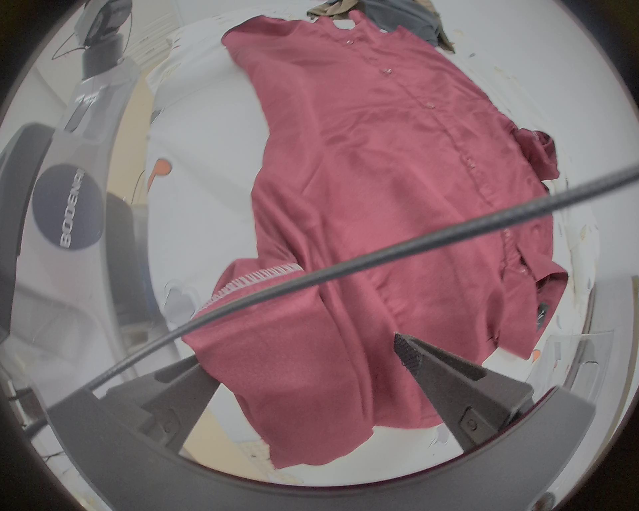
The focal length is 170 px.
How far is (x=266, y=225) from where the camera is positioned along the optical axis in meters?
0.112

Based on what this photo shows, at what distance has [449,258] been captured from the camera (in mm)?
98

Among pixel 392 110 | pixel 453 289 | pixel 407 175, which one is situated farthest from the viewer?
pixel 392 110

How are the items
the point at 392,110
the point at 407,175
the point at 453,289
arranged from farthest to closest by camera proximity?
the point at 392,110 > the point at 407,175 > the point at 453,289

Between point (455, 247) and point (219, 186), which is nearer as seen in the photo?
point (455, 247)

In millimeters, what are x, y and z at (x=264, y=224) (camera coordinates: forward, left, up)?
(113, 37, 21)

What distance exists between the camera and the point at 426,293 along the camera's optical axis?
103 mm

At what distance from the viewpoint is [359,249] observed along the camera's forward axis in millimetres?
109

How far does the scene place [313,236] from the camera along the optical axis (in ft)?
0.345

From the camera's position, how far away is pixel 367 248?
109 millimetres

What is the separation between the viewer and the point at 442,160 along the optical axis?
0.141m

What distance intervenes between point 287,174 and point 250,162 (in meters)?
0.051

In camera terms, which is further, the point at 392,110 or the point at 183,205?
the point at 392,110

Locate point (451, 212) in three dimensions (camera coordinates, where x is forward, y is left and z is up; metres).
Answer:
(0.105, -0.096, 0.032)

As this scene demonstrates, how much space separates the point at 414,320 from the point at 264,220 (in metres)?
0.122

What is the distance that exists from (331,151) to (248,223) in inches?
3.51

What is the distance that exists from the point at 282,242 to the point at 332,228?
33mm

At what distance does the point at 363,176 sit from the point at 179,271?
0.544 feet

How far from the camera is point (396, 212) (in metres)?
0.115

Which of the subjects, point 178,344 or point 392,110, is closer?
point 178,344

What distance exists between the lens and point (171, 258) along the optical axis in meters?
0.116

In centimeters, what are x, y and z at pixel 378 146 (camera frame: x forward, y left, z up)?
(13.5, -5.3, 9.9)

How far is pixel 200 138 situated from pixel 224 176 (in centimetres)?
6.7
